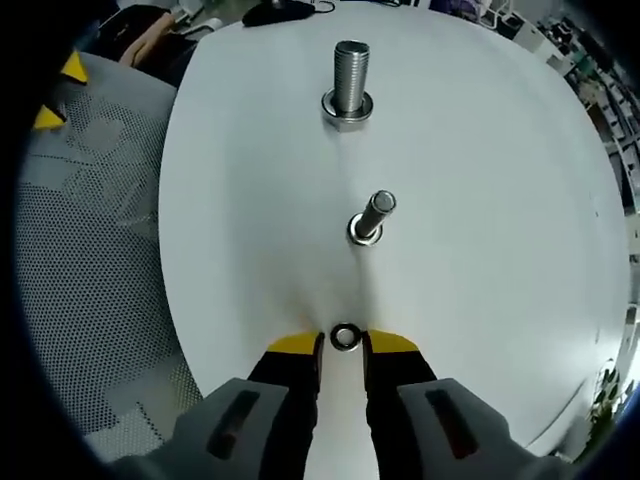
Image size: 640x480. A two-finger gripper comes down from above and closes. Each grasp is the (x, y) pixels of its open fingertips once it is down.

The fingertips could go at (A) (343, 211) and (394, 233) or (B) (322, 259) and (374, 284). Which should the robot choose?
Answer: A

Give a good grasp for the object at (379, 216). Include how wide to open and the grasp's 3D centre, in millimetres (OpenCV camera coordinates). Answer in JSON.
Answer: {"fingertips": [[344, 200], [393, 242]], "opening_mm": 32, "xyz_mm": [18, -10, 102]}

